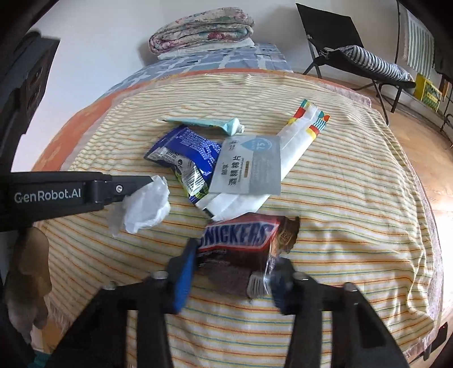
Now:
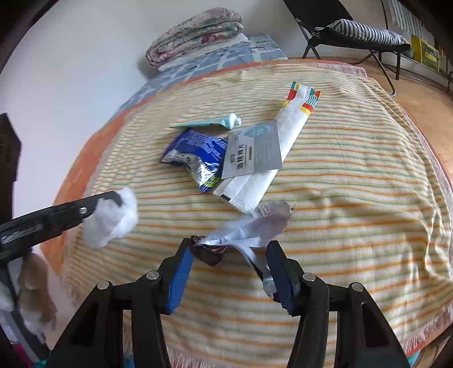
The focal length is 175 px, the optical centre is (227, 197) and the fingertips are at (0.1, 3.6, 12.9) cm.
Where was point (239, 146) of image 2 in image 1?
[235, 157]
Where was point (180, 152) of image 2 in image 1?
[171, 151]
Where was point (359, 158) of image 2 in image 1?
[360, 192]
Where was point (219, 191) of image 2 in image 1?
[202, 204]
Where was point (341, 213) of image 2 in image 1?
[340, 249]
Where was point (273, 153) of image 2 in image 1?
[272, 175]
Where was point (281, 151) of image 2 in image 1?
[281, 173]
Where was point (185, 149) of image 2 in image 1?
[178, 150]
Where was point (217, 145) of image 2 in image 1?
[214, 151]
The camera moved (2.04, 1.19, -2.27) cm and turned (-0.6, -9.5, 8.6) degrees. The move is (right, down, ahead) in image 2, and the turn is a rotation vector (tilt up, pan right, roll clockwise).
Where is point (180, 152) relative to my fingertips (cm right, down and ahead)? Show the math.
In image 1: (171, 151)
Lens distortion: small
Without the rotation = (171, 151) rotated by (0.6, 9.5, -8.6) degrees = (195, 157)
Parallax in x = 195 - 180 = 15 px
Pixels from centre = 195 - 227 = -32 px
Depth = (focal length × move right - pixels from centre × move ahead) / parallax = (175 × 2.04 - (-32) × (-2.27)) / 15 = (357 - 72.64) / 15 = 284.36 / 15 = 19.0 cm
Right of the camera ≈ -5.4 cm
Down from the camera ≈ -5.1 cm
From the fingertips = (right, down, depth) - fingertips = (-5.4, -5.1, 19.0) - (0.1, 3.6, 12.9) = (-5.5, -8.7, 6.1) cm
Is that point where the fingertips would close? no
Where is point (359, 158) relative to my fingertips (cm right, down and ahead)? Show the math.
In image 1: (360, 192)
Lens distortion: noticeable, but triangulation still works here
Without the rotation = (360, 192) rotated by (0.6, 9.5, -8.6) degrees = (410, 164)
Parallax in x = 410 - 359 = 51 px
Pixels from centre = 410 - 227 = 183 px
Depth = (focal length × move right - pixels from centre × move ahead) / parallax = (175 × 2.04 - 183 × (-2.27)) / 51 = (357 - (-415.41)) / 51 = 772.41 / 51 = 15.1 cm
Right of the camera ≈ 14.8 cm
Down from the camera ≈ -4.4 cm
From the fingertips = (right, down, depth) - fingertips = (14.8, -4.4, 15.1) - (0.1, 3.6, 12.9) = (14.7, -8.0, 2.2) cm
Is that point where the fingertips would close? no
